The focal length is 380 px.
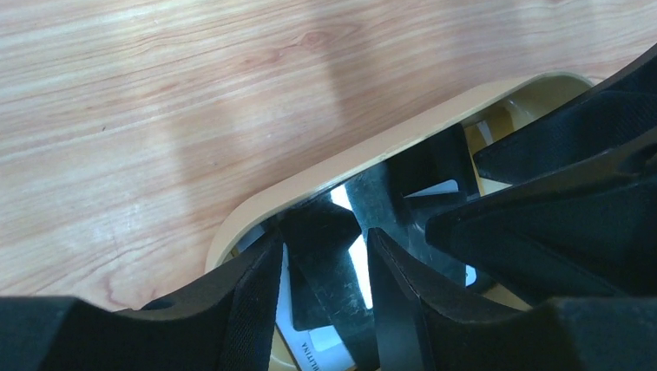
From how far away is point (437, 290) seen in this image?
84 millimetres

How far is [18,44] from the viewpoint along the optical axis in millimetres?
129

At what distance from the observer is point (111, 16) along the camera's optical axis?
13.7 cm

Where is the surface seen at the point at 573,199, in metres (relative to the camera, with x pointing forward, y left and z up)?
(0.103, -0.067, -0.004)

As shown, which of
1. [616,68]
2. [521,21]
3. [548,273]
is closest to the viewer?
[548,273]

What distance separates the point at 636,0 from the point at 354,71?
0.591 feet

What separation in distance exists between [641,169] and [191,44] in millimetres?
149

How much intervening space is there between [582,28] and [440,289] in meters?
0.200

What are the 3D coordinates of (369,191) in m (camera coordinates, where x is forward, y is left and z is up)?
(0.160, -0.017, -0.002)

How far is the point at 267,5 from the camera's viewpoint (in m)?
0.153

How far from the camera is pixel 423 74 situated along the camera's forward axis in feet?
0.589

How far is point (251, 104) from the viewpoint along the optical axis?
15.7 centimetres

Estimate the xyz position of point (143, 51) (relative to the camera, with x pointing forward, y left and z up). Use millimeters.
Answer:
(142, 71, 51)

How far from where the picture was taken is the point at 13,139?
13.3cm

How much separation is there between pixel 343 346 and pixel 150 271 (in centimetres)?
8.9

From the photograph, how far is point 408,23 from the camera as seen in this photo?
17.4 cm

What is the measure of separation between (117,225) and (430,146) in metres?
0.135

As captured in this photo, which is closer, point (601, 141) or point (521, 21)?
point (601, 141)

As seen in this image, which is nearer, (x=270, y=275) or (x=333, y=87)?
(x=270, y=275)

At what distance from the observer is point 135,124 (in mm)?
144

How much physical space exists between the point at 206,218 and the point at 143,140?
0.039 metres

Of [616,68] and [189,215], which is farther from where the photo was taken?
[616,68]

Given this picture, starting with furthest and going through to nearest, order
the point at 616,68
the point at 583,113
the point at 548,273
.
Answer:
the point at 616,68
the point at 583,113
the point at 548,273
